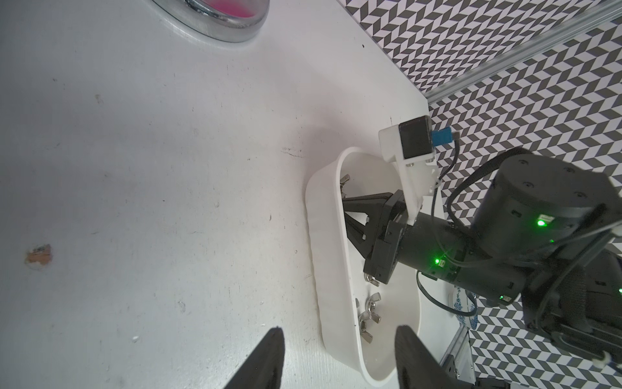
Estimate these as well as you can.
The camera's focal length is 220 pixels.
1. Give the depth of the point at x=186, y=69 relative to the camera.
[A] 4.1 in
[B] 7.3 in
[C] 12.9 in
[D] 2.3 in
B
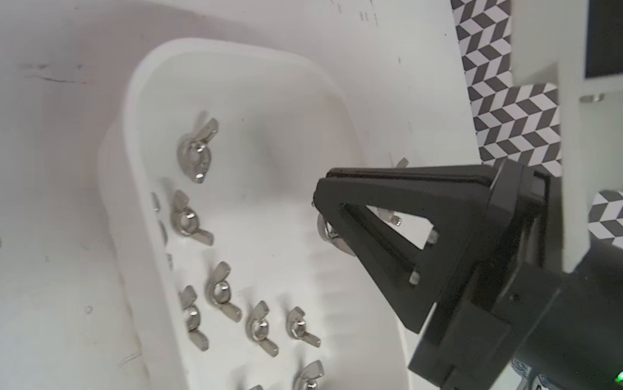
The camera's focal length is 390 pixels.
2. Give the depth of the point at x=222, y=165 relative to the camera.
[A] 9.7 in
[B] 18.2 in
A
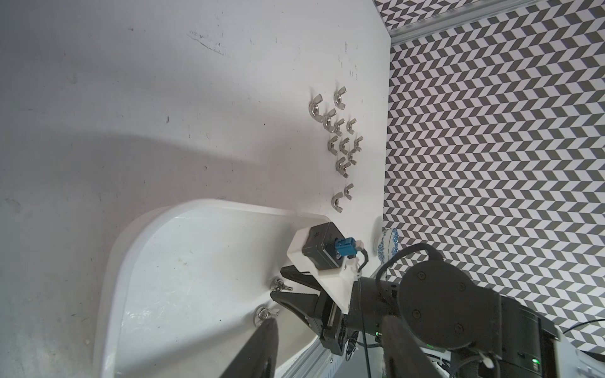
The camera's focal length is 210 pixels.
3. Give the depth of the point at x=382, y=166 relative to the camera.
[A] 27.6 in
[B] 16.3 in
A
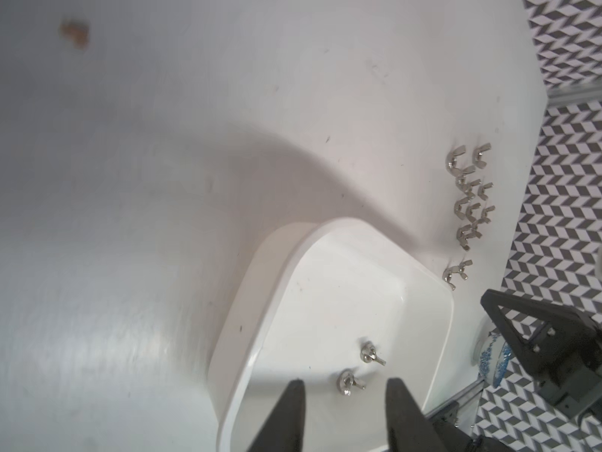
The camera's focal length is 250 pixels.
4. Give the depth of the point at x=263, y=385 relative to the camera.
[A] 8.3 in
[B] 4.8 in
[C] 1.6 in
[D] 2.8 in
A
